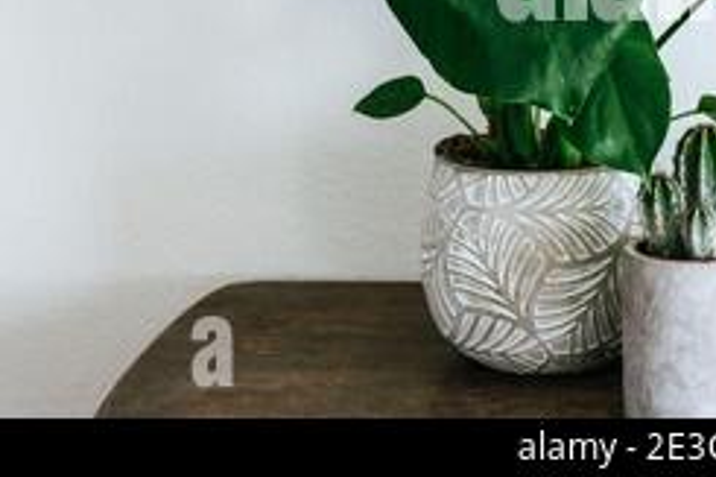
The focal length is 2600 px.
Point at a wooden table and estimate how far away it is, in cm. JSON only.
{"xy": [442, 381], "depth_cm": 160.8}
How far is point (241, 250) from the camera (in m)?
1.834
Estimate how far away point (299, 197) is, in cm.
182.9
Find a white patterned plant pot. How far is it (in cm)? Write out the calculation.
Location: (527, 264)
Edges: (445, 156), (588, 367)
Size in pixels = √((588 − 445)² + (367 − 156)²) = 255 px
Real size ≈ 15.5 cm
Distance = focal length × real size / size in pixels = 2600 × 15.5 / 255 = 158.0 cm
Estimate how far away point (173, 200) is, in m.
1.828
